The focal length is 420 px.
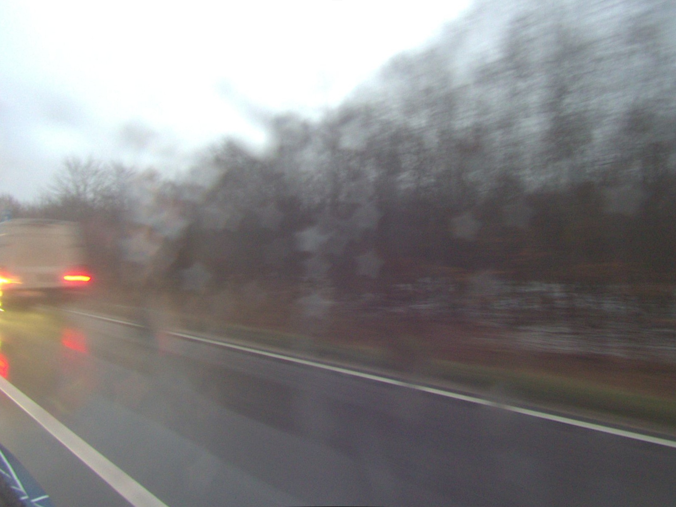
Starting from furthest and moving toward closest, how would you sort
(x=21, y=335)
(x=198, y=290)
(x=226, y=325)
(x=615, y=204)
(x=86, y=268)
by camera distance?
(x=198, y=290)
(x=226, y=325)
(x=86, y=268)
(x=615, y=204)
(x=21, y=335)

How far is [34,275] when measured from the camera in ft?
32.0

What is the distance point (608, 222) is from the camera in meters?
10.4

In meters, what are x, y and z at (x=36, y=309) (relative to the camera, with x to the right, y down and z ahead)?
(-6.91, 1.23, 9.68)

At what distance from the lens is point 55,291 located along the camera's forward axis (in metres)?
9.96

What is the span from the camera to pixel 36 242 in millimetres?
9807

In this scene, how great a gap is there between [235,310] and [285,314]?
2635 mm

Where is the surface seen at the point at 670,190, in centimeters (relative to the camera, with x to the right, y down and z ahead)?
(776, -143, 981)

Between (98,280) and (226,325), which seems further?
(226,325)

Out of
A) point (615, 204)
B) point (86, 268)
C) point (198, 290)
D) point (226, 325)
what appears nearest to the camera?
point (615, 204)

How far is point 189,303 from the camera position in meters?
20.2

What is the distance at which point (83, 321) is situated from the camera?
11.0 m

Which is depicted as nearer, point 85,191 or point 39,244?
point 39,244

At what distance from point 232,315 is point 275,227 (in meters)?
7.64

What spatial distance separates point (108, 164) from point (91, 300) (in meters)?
36.0

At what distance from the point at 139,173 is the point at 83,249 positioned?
3180 centimetres

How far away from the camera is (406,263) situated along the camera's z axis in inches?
506

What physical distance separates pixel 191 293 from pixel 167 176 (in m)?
18.5

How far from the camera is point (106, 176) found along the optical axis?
41.0 meters

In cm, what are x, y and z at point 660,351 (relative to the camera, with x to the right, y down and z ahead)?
(1004, 298, 1310)

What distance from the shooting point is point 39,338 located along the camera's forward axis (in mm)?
9292

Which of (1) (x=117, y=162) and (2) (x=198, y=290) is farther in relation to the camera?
(1) (x=117, y=162)

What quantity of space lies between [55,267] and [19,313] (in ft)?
4.00
